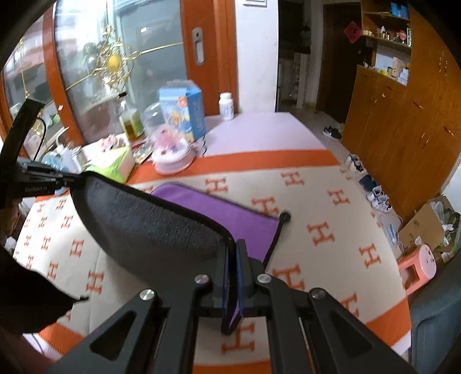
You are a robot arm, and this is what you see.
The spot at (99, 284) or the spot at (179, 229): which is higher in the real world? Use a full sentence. The one that's higher is the spot at (179, 229).
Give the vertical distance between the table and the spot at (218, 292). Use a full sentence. Measured up from the table, the spot at (218, 292) is at 7.5 inches.
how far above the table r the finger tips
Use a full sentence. The fingertips are 5.9 inches off the table.
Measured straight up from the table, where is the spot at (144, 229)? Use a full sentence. Measured up from the table, the spot at (144, 229) is at 5.5 inches.
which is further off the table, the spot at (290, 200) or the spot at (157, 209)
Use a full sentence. The one that's higher is the spot at (157, 209).
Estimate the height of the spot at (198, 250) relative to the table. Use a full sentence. Measured up from the table, the spot at (198, 250) is at 5.9 inches.
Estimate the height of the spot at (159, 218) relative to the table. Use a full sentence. The spot at (159, 218) is 6.1 inches above the table.
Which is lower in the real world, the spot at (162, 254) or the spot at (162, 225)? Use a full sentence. Of the spot at (162, 254) and the spot at (162, 225), the spot at (162, 254) is lower.
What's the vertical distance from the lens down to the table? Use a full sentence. The lens's height over the table is 10.7 inches.
